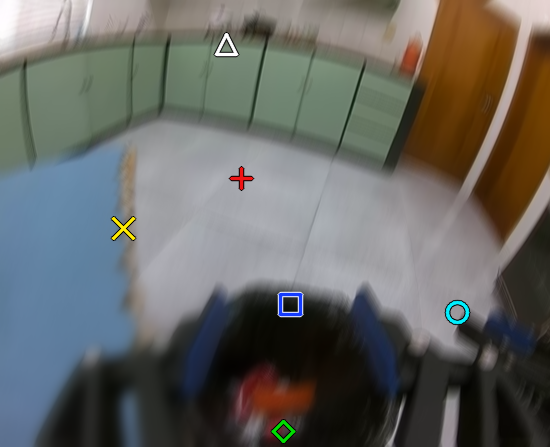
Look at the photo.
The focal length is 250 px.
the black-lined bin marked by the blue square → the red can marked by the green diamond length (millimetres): 300
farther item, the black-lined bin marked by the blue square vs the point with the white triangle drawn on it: point with the white triangle drawn on it
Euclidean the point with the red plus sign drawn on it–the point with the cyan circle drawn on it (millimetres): 1274
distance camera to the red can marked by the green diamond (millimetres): 411
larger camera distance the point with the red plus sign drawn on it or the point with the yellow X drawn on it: point with the red plus sign drawn on it
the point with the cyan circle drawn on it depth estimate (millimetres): 839
